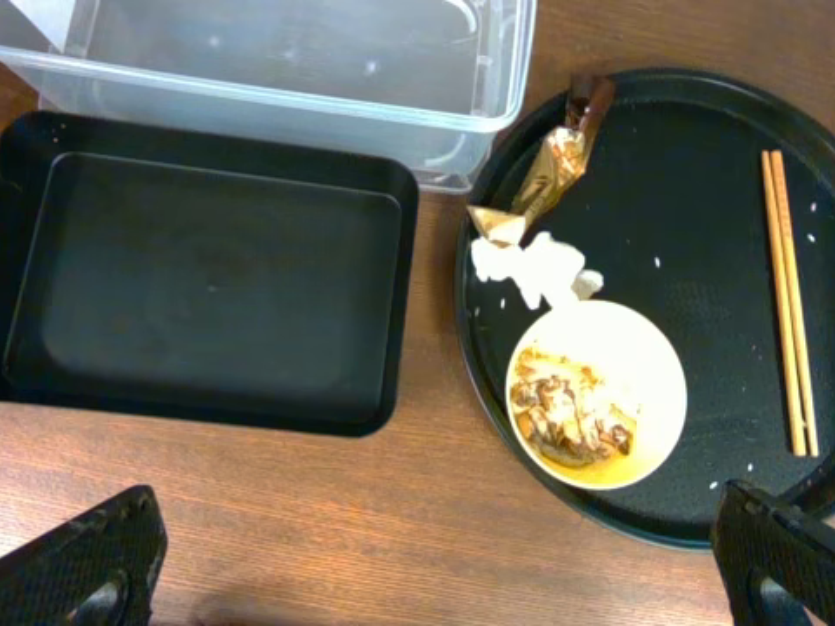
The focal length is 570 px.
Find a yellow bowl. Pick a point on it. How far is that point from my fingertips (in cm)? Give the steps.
Where the fingertips would meet: pixel (437, 514), depth ≈ 9.5 cm
Yellow bowl: pixel (590, 331), depth ≈ 38.7 cm
Ahead = object depth − fingertip depth = 38.7 − 9.5 = 29.2 cm
Right of the fingertips ≈ 10.2 cm
Down from the fingertips ≈ -2.3 cm
Distance = √(ahead² + right² + down²) = √(29.2² + 10.2² + (-2.3)²) = 31.0 cm
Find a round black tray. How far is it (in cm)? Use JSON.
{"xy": [660, 214], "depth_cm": 44.4}
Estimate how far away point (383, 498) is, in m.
0.39
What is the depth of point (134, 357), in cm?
38.2
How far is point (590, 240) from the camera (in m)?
0.43
